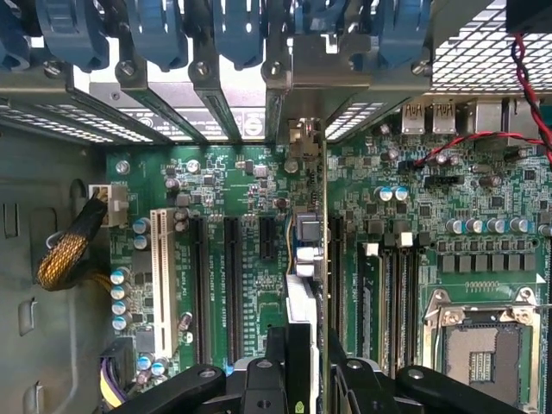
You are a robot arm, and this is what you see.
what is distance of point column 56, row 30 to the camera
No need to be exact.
79 mm
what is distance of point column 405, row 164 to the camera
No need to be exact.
201 mm
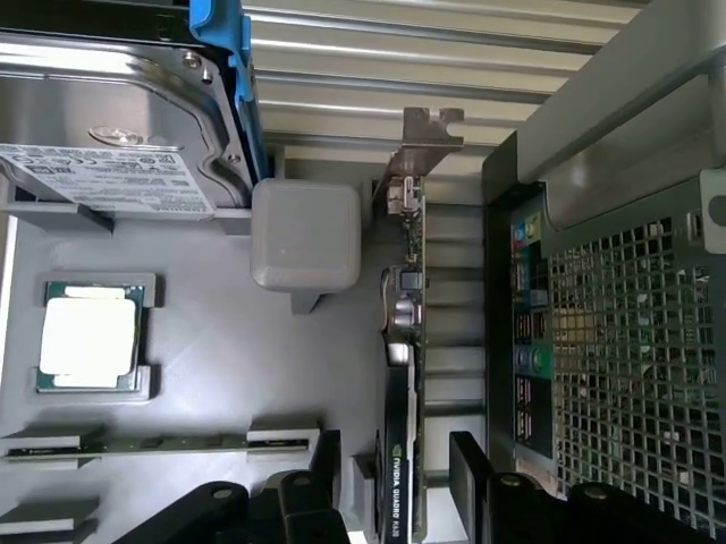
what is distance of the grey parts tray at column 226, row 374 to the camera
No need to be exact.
237 mm
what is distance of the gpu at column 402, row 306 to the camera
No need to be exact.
182 mm
